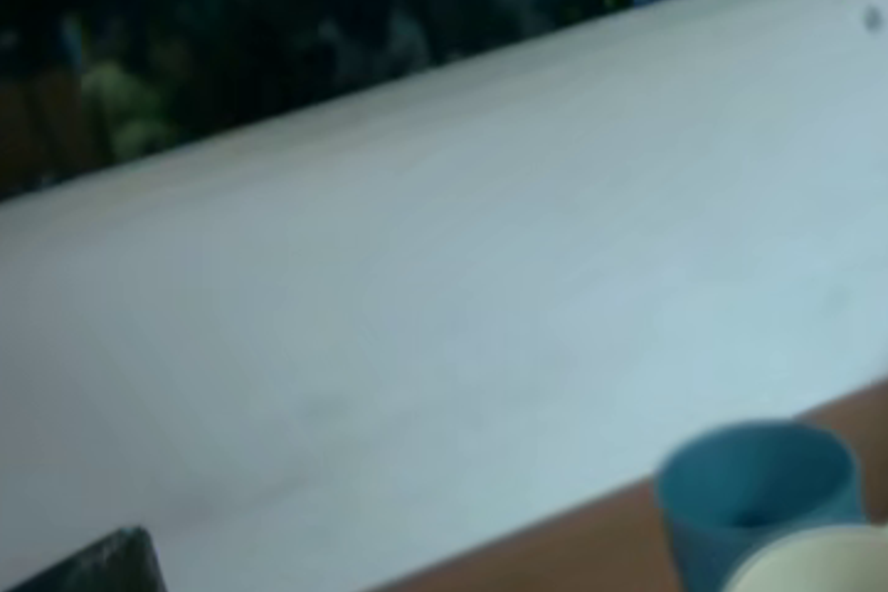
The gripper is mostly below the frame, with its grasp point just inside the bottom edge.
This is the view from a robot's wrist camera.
Given the gripper's current pointing direction, how far ahead of the fingertips is the blue cup near (760, 479)? Tell me briefly.

0.244 m more.

Relative to my fingertips, how far to the side is the blue cup near (760, 479)? Tell me briefly.

0.101 m to the right, roughly.

